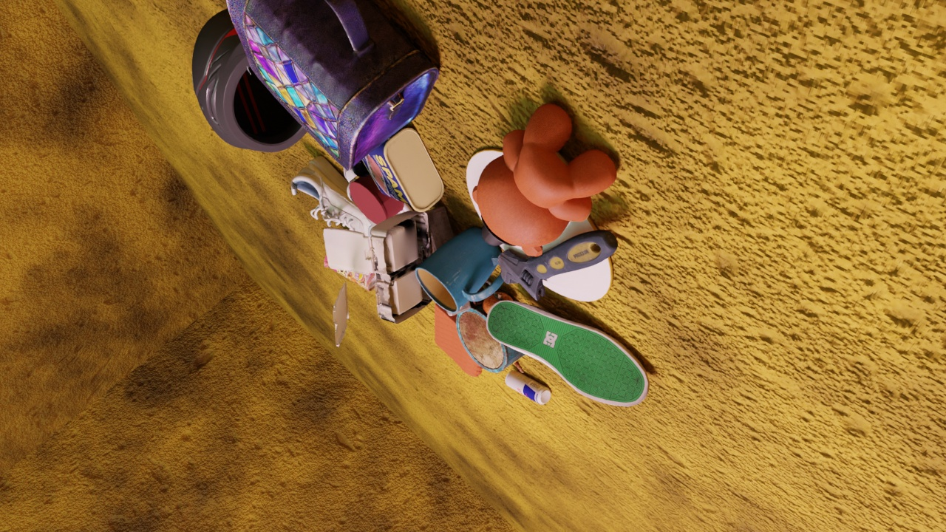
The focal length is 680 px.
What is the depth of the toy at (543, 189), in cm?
67.0
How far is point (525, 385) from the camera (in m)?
1.207
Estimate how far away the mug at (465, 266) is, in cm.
93.1
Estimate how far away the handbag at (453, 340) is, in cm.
123.7
